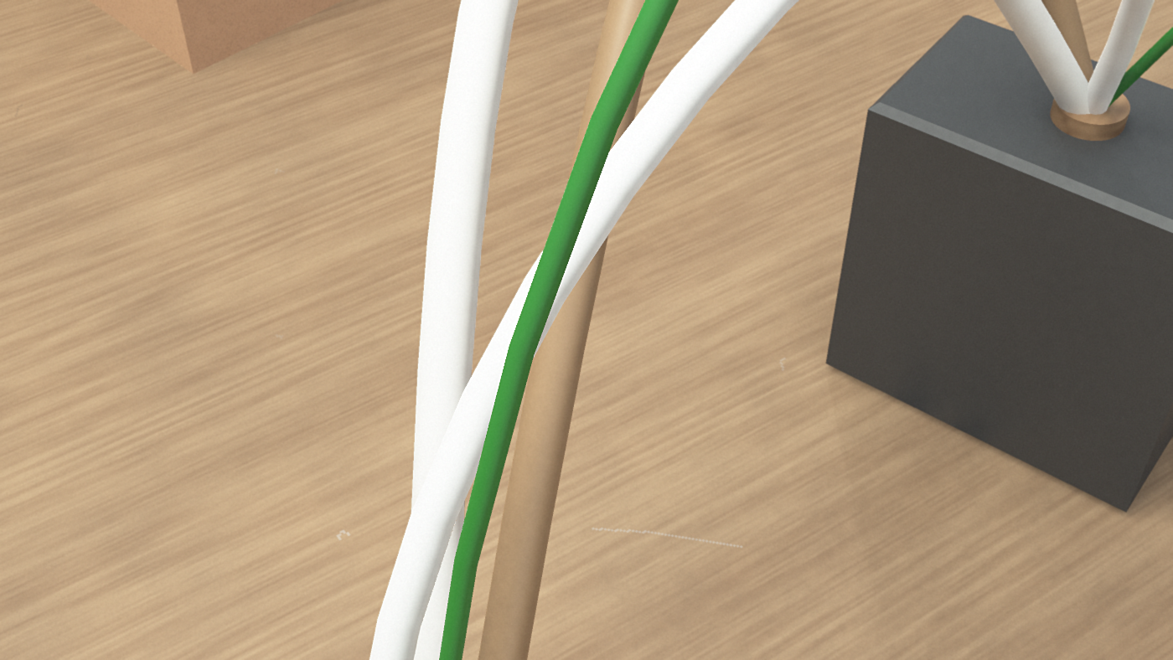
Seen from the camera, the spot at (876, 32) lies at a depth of 0.574 metres.
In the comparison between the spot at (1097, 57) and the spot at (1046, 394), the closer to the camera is the spot at (1046, 394).
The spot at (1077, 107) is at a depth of 0.362 metres.
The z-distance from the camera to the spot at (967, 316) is 0.397 metres.
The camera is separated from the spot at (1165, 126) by 0.368 metres.
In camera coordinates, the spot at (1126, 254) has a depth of 0.354 metres.
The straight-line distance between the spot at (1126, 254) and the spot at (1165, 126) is 0.039 metres.
